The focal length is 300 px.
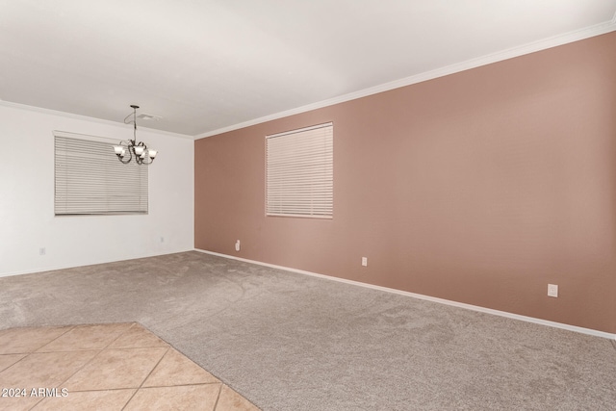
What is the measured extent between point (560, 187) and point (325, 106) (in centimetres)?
311

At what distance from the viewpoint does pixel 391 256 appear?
13.0ft

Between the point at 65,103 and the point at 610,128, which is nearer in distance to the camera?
the point at 610,128

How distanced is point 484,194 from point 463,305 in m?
1.25

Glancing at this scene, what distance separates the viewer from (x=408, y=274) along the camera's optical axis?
382 centimetres

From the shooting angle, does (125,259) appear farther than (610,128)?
Yes

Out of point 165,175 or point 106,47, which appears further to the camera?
point 165,175

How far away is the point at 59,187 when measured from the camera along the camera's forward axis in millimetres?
5219

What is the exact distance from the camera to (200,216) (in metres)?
6.94

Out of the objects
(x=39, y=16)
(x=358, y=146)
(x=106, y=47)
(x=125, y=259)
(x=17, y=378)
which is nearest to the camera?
(x=17, y=378)

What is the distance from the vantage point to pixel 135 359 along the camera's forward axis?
7.54 feet

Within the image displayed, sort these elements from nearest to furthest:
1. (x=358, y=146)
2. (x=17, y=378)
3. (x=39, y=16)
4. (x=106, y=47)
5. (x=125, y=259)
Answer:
(x=17, y=378), (x=39, y=16), (x=106, y=47), (x=358, y=146), (x=125, y=259)

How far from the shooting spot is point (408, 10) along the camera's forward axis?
2.44 metres

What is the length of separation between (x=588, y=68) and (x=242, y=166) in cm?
504

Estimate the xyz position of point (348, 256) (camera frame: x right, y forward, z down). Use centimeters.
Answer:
(60, 440, 74)

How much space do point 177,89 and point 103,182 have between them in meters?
2.94

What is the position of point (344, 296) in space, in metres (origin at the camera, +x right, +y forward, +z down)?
(0.45, 3.76, 1.14)

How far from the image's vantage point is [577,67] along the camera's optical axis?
9.14 feet

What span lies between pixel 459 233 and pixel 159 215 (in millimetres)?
5813

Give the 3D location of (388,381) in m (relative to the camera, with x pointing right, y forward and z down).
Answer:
(0.53, 1.99, 1.16)

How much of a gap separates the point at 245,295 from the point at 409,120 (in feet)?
9.90

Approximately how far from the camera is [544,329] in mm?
2791

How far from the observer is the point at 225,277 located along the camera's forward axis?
4.68 meters
